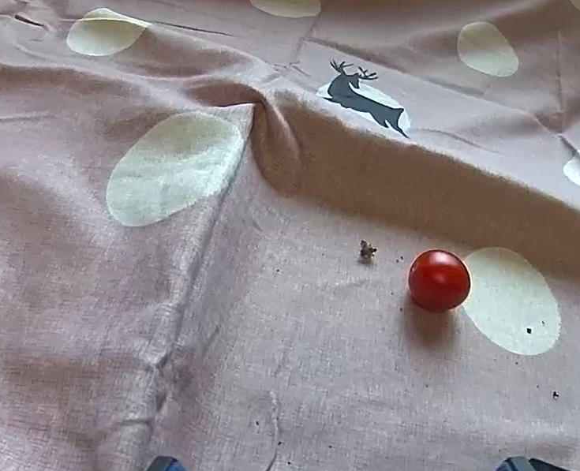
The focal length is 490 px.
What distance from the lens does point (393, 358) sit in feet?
0.64

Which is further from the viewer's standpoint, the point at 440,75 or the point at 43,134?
the point at 440,75

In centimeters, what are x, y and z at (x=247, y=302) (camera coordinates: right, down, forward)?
(-1.8, 2.7, 19.7)

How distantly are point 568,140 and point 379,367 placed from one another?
318 millimetres

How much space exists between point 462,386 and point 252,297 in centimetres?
9.8

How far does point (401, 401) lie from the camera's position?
7.10 inches

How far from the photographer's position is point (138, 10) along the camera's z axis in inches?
14.34

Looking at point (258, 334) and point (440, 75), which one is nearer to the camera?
point (258, 334)

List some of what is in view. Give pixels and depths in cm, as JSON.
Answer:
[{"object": "lone tomato", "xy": [439, 280], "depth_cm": 20.5}, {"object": "cloth ridge", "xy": [426, 177], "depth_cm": 25.5}]

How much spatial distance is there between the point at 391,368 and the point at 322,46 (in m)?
0.28

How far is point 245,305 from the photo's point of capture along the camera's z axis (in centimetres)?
19.5

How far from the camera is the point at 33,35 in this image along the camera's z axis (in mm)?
314

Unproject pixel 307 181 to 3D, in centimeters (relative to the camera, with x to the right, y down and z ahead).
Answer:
(0.9, -2.8, 25.0)

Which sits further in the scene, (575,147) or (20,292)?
(575,147)

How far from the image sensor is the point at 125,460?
11.4 cm

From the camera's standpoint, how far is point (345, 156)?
0.25 meters

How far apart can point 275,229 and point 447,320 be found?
9.2 cm

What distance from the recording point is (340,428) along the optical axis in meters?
0.17
